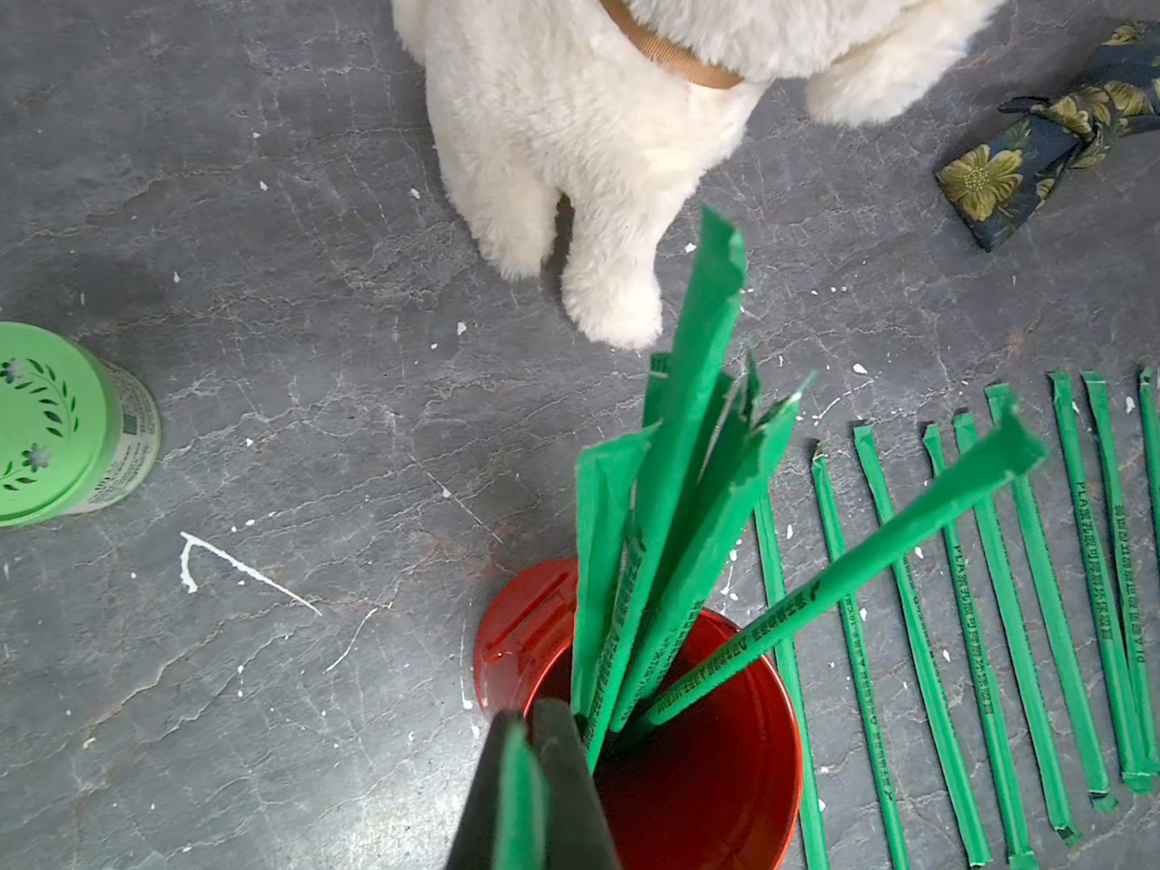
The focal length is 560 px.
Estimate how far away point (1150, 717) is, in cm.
34.1
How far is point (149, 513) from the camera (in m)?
0.247
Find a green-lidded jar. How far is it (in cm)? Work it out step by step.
Position in the image: (7, 424)
Opposite edges: (6, 321), (35, 523)
Size in pixels = √((35 - 6)² + (523 - 321)²) = 204 px
Actual size ≈ 6.8 cm
Depth = focal length · actual size / size in pixels = 560 · 6.8 / 204 = 18.7 cm
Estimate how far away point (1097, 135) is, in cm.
33.9
